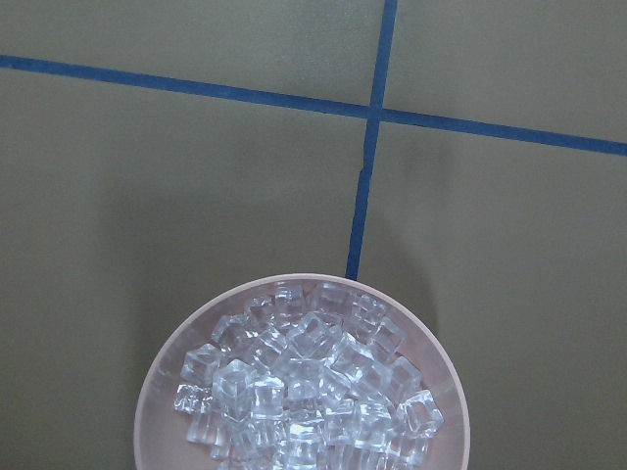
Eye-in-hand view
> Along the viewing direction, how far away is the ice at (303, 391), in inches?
12.1in
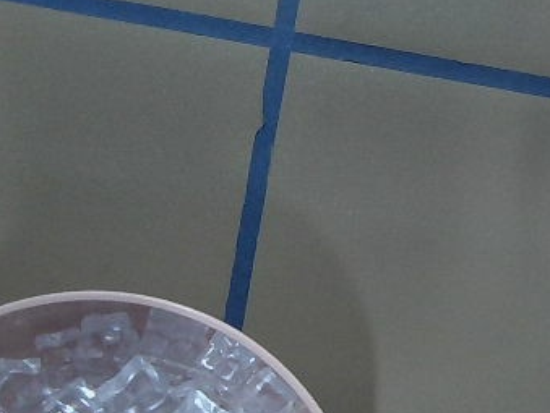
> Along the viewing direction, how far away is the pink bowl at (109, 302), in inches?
11.2in
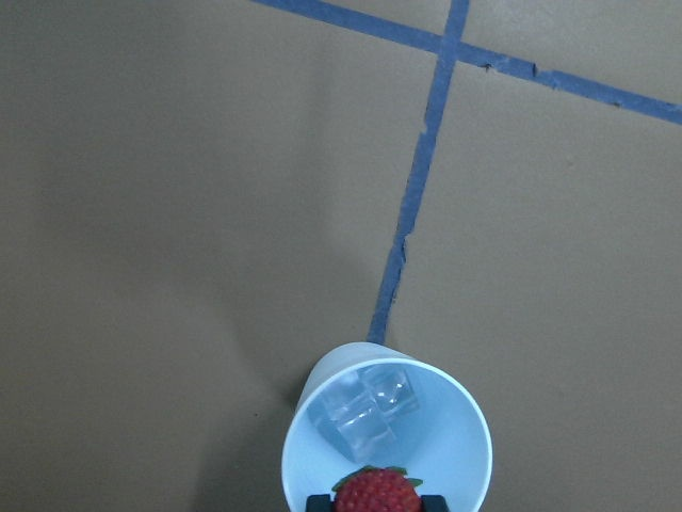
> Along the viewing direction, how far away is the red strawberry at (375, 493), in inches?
6.1in
